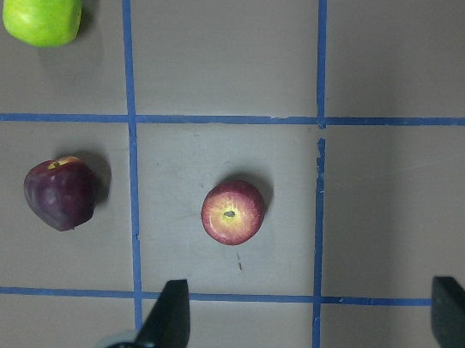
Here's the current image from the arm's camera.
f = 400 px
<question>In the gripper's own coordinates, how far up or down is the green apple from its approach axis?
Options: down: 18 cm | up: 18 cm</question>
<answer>up: 18 cm</answer>
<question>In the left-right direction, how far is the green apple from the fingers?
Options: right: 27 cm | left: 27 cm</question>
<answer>left: 27 cm</answer>
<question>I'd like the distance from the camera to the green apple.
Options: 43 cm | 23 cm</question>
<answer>43 cm</answer>
